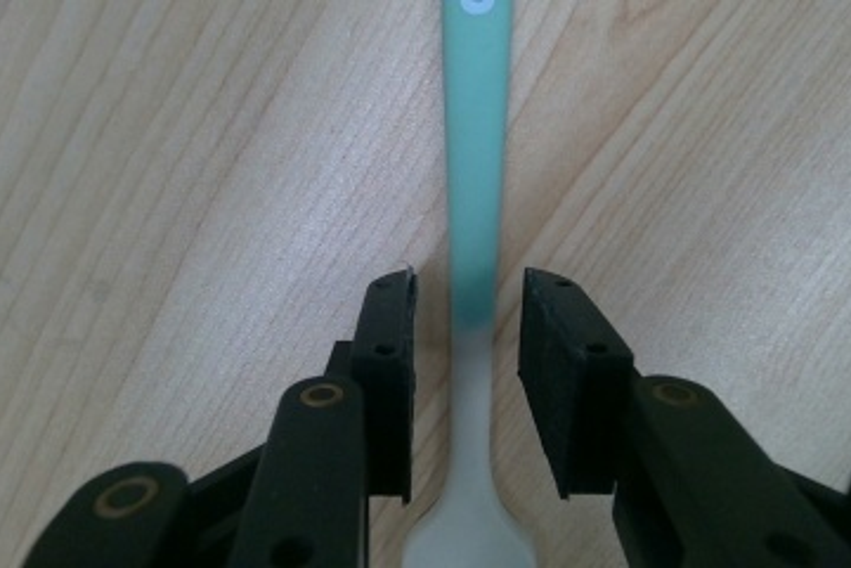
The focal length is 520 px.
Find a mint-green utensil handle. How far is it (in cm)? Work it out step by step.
Position in the image: (469, 145)
Opposite edges: (447, 165), (502, 165)
Size in pixels = 502 - 447 = 55 px
Real size: about 1.2 cm
Depth = focal length * real size / size in pixels = 520 * 1.2 / 55 = 11.3 cm
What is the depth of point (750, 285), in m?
0.112
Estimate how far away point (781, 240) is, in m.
0.111
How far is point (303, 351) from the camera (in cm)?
12.1
